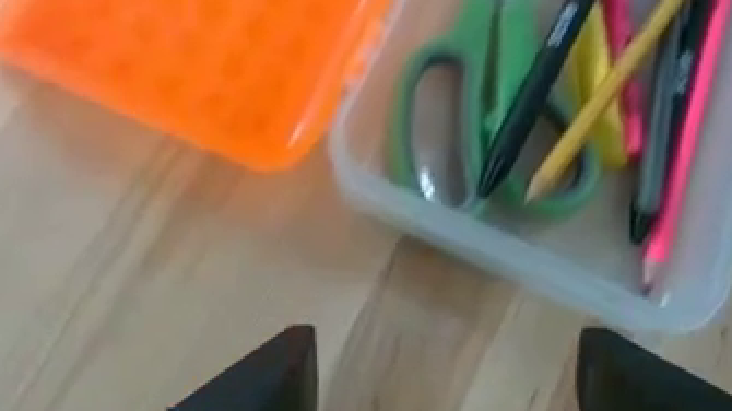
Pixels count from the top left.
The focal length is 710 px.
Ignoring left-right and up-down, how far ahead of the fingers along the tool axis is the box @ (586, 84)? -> About 0.166 m
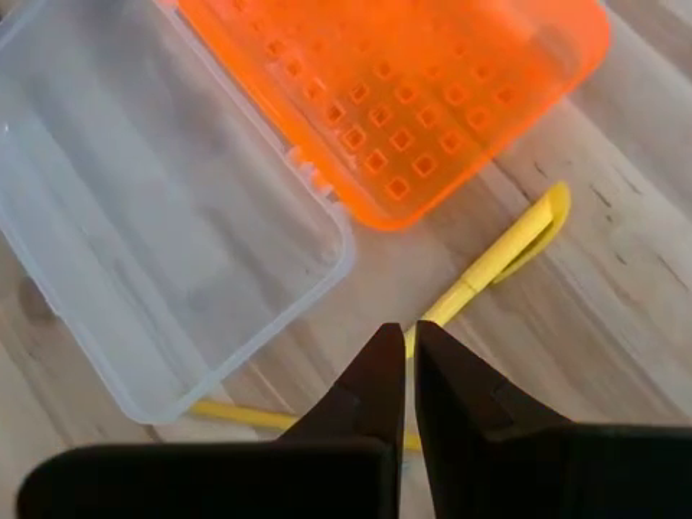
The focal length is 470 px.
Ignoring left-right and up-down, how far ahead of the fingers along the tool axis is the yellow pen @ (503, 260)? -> About 0.106 m
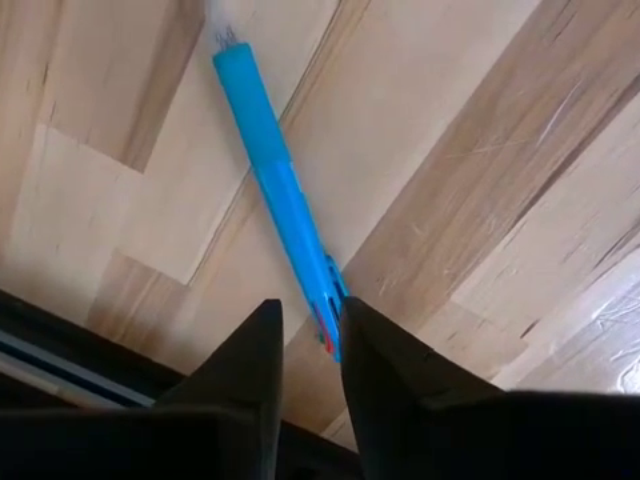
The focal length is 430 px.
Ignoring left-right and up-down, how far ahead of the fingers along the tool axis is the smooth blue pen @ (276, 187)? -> About 0.053 m
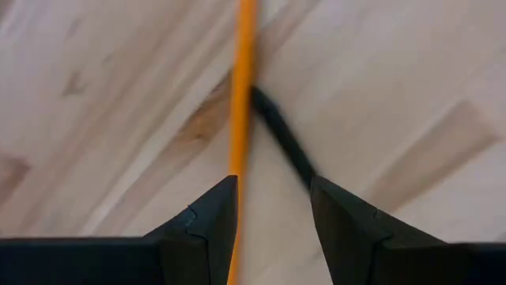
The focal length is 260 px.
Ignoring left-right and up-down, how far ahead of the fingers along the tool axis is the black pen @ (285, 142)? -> About 0.025 m
